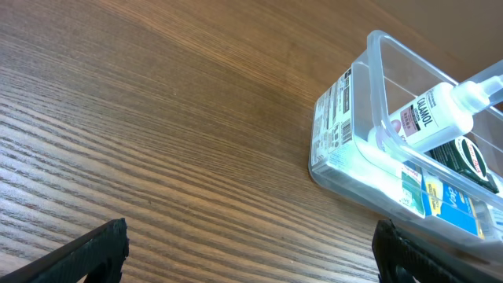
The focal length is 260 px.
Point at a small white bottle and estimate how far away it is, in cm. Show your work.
Position in the image: (434, 119)
Edges: (436, 86), (465, 133)
Apparent span = √((465 − 436)² + (133 − 86)²) = 55 px
Real span ≈ 5.1 cm
Depth = focal length × real span / apparent span = 260 × 5.1 / 55 = 24.1 cm
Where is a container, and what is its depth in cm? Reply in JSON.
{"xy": [395, 181], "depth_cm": 24.1}
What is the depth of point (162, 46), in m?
0.242
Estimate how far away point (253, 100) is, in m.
0.262
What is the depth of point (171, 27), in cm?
25.8
